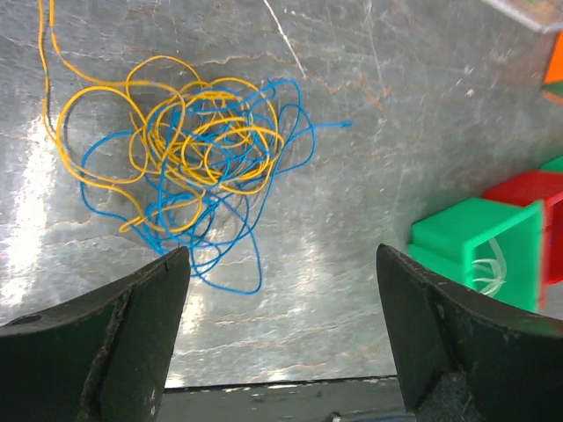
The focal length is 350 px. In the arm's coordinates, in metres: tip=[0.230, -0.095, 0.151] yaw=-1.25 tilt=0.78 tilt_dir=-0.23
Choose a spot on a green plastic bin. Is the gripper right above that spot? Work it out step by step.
Green plastic bin: at (452, 237)
Going straight down, the gripper lands at: (199, 200)
Error right in the image ≈ 0.226 m
Error up in the image ≈ -0.048 m
Image right, in the arm's axes = (cos(yaw), sin(yaw)) = (cos(-1.25), sin(-1.25)) = (0.315, -0.949)
Image up, in the arm's axes = (-sin(yaw), cos(yaw)) = (0.949, 0.315)
Move = error right × image right + error up × image up = 0.226 × (0.315, -0.949) + (-0.048) × (0.949, 0.315) = (0.026, -0.230) m
Goal = tip + move = (0.230, -0.095) + (0.026, -0.230) = (0.256, -0.325) m
Distance to move = √(0.026² + (-0.230)²) = 0.231 m
Lined up (within 0.02 m)? 0.231 ≥ 0.02, so no
